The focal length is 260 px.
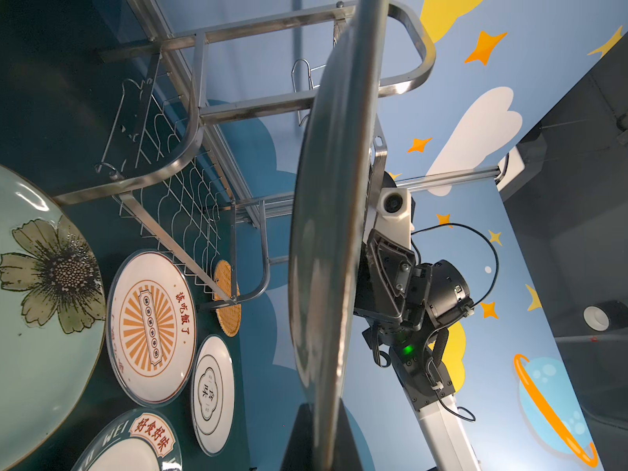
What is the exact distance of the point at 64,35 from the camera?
0.32 m

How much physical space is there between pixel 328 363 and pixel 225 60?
1.806ft

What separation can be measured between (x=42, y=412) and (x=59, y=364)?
0.115 feet

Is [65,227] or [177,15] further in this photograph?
[177,15]

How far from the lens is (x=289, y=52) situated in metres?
0.50

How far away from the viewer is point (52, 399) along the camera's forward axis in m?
0.20

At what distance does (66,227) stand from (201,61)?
8.38 inches

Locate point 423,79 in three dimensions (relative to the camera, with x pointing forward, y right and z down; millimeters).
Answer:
(291, 115, -150)

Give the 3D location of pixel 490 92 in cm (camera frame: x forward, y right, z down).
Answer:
(65.0, 41.5, -31.0)

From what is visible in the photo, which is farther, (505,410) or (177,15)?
(505,410)

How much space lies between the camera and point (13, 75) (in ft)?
0.82

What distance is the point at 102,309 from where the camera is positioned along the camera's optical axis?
10.29 inches

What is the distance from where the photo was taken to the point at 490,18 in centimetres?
50.1

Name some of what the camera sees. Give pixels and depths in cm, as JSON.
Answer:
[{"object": "teal lettered plate", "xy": [129, 444], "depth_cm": 27.2}]

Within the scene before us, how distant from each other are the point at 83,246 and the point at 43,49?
19.1cm

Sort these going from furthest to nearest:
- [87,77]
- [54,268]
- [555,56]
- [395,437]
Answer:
[395,437] → [555,56] → [87,77] → [54,268]

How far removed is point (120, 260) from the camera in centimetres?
32.6

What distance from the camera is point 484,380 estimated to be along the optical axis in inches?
28.75
